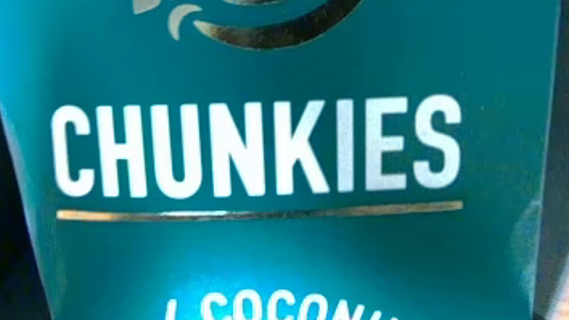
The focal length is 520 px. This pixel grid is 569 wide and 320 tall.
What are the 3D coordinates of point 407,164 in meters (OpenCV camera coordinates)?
(0.015, 0.001, 0.066)

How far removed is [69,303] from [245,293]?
0.024 metres

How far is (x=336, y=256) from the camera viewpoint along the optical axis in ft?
0.224

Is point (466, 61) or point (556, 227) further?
point (556, 227)

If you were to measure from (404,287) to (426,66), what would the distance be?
0.095 feet

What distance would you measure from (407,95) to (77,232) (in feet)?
0.149

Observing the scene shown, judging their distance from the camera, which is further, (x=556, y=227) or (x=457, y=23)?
(x=556, y=227)

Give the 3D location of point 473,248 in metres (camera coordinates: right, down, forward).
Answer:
(0.025, 0.012, 0.069)

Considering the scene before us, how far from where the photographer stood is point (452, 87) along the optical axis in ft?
0.209

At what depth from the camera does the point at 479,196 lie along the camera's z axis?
67 millimetres

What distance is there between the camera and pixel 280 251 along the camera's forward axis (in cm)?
6.8

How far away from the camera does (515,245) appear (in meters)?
0.069

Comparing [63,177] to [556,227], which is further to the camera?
[556,227]

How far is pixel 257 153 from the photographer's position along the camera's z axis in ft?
0.214

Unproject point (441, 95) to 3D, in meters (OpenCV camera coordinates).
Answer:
(0.019, -0.008, 0.064)

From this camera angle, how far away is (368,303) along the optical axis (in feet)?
0.229

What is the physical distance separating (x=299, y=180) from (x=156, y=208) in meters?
0.019

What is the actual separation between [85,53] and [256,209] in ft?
0.093

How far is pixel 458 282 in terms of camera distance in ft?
0.229

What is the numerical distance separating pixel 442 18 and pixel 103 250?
0.052m

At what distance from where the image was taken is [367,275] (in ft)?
0.226
